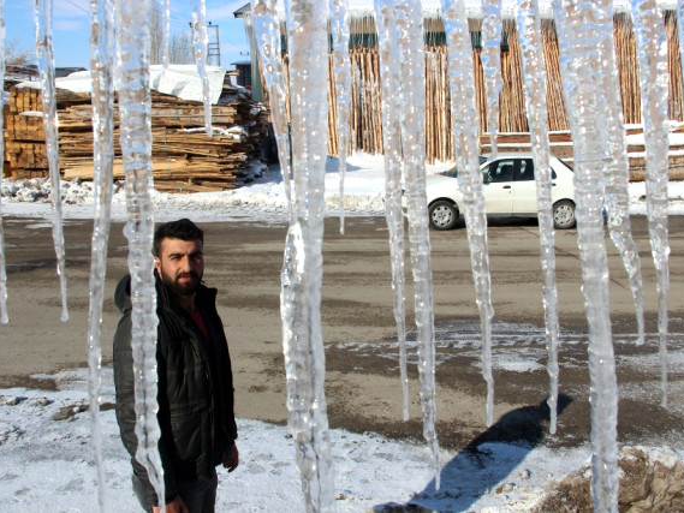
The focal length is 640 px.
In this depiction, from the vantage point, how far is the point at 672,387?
4.81 m

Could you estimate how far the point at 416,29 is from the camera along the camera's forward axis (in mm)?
1903

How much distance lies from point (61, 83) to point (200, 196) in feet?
18.0

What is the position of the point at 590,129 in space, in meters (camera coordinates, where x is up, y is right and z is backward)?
(0.34, 0.65, -1.69)

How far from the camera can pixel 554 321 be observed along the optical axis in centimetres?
213

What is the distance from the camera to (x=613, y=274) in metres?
8.54

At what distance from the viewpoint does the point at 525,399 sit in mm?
4629

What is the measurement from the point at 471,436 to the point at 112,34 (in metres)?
3.18

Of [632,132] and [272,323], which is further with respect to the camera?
[632,132]

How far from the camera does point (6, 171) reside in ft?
61.7

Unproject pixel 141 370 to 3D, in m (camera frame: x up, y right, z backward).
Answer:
(-0.33, -0.59, -1.88)

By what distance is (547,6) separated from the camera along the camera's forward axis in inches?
769

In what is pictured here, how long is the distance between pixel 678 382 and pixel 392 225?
386cm

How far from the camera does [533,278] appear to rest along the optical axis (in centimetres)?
858

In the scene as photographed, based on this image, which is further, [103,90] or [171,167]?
[171,167]

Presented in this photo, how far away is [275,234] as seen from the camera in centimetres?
1223

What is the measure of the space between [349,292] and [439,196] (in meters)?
5.64

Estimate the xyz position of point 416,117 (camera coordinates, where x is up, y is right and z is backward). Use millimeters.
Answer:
(429, 229, -1977)

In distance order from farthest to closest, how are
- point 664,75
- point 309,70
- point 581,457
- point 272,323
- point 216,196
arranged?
point 216,196 → point 272,323 → point 581,457 → point 664,75 → point 309,70

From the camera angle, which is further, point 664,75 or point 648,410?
point 648,410

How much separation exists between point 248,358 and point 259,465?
6.48 ft

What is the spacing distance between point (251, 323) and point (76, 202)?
1155 cm

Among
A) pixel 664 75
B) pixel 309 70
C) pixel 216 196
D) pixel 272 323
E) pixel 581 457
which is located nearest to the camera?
pixel 309 70
